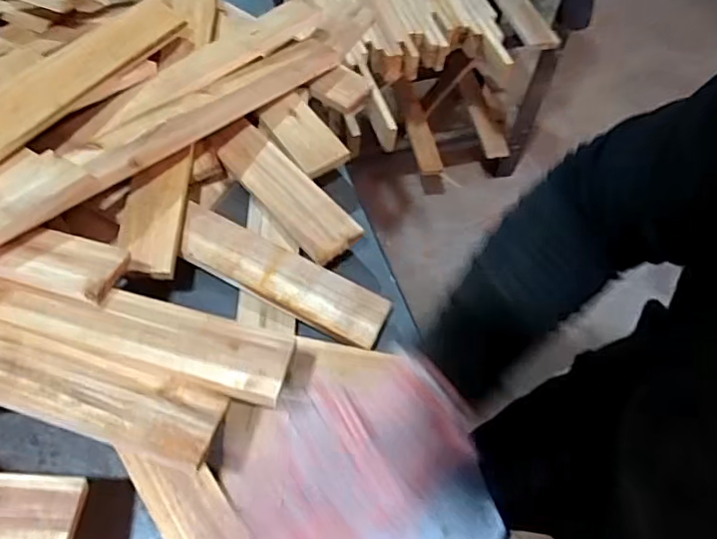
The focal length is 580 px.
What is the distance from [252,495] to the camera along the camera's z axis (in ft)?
1.67

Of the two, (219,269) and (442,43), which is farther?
(442,43)

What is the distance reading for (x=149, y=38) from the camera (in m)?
0.67

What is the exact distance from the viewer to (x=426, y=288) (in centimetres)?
149.4

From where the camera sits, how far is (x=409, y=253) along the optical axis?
1.51m

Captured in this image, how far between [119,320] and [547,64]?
1.14m

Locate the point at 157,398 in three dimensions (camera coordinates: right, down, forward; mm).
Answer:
(-151, 97, 429)

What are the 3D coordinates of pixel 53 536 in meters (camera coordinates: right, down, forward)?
(-0.211, 0.184, 0.392)

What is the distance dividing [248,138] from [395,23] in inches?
23.71

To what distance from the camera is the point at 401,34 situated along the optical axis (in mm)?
1135

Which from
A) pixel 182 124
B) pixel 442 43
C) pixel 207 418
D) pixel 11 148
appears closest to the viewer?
pixel 207 418

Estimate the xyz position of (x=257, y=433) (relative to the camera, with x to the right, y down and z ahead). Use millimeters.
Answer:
(-93, 149, 536)

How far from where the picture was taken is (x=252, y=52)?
2.295 feet

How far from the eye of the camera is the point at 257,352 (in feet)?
1.49

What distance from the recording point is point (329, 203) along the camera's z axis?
2.079ft

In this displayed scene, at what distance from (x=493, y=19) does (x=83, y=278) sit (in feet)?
3.34

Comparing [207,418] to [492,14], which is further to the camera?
[492,14]

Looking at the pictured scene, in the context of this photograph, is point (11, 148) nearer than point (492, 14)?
Yes

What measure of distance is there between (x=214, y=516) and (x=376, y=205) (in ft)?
3.74

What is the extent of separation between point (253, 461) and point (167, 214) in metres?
0.26

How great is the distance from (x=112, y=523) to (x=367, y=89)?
0.56m

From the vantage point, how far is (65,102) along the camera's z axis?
0.56 m

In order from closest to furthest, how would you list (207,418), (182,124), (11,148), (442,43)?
(207,418) < (11,148) < (182,124) < (442,43)
